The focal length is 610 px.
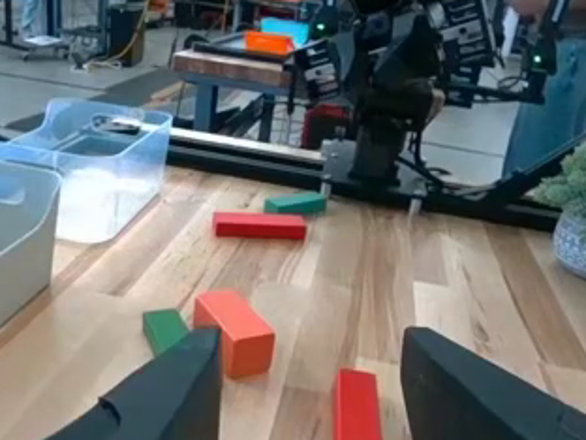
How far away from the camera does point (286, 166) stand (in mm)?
767

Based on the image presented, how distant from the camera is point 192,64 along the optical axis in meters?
1.655

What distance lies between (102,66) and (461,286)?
197.89 inches

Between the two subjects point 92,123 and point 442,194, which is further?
point 442,194

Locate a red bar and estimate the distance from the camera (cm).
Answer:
(357, 420), 33.4 cm

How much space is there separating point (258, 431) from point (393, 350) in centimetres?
13.8

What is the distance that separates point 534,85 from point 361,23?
168 millimetres

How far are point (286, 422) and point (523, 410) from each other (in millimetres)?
283

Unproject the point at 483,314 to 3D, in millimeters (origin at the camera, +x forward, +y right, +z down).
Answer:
(504, 156, 78)

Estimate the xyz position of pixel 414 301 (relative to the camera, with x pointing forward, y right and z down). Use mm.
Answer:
(508, 100, 68)

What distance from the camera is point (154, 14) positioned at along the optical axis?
190.71 inches

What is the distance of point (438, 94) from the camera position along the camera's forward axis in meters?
0.628

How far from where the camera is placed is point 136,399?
74 millimetres

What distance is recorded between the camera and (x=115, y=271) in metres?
0.482

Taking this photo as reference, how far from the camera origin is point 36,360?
36.1cm

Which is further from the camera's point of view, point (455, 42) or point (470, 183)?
point (470, 183)

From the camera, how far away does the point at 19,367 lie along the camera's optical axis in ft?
1.152

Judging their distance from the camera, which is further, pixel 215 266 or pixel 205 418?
pixel 215 266
